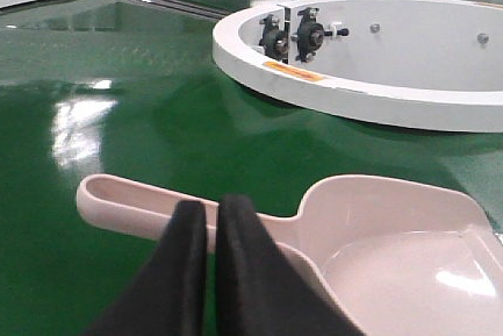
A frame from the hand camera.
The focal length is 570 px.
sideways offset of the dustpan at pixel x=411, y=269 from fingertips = right: 13.8 centimeters
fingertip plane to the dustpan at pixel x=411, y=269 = 21.1 centimeters
